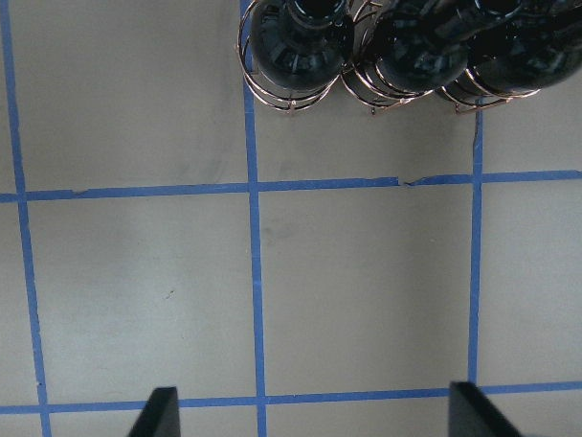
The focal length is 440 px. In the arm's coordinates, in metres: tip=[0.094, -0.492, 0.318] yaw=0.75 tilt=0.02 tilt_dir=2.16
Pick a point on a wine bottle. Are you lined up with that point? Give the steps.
Wine bottle: at (302, 38)
Going straight down, the gripper lands at: (289, 262)
Gap right in the picture ≈ 0.005 m
Gap up in the picture ≈ 0.162 m
Picture right, in the arm's axes = (cos(yaw), sin(yaw)) = (cos(0.75), sin(0.75)) = (0.732, 0.682)
Picture up, in the arm's axes = (-sin(yaw), cos(yaw)) = (-0.682, 0.732)
Move = gap right · picture right + gap up · picture up = 0.005 · (0.732, 0.682) + 0.162 · (-0.682, 0.732) = (-0.107, 0.122) m
Target = tip + move = (0.094, -0.492) + (-0.107, 0.122) = (-0.013, -0.370) m
Length of the move = √((-0.107)² + 0.122²) = 0.162 m
Lined up (within 0.02 m)? 0.162 ≥ 0.02, so no
